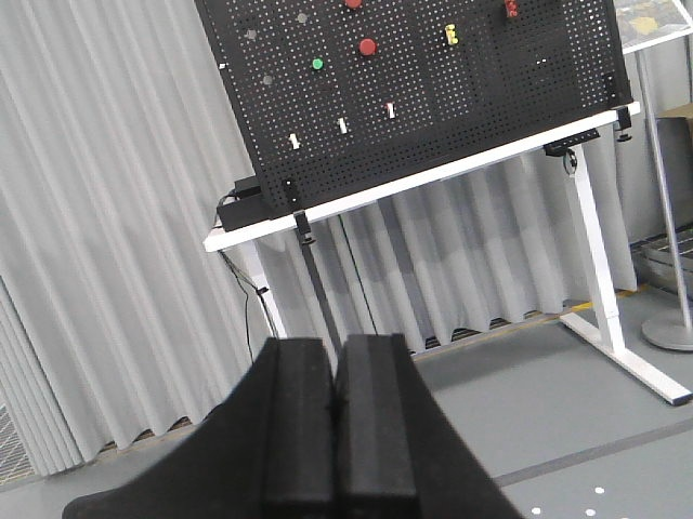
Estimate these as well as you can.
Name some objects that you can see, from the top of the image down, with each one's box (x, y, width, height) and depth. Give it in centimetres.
1. black perforated board: [196, 0, 436, 216], 132.4 cm
2. grey corrugated curtain: [0, 0, 657, 473], 199.8 cm
3. yellow peg: [445, 24, 14, 22], 131.2 cm
4. red knob: [359, 38, 19, 18], 128.5 cm
5. metal stand: [636, 51, 57, 300], 181.9 cm
6. black clamp: [614, 106, 18, 37], 136.5 cm
7. metal stand: [561, 145, 132, 260], 179.2 cm
8. black clamp: [283, 178, 33, 67], 133.6 cm
9. metal stand: [238, 241, 51, 97], 160.8 cm

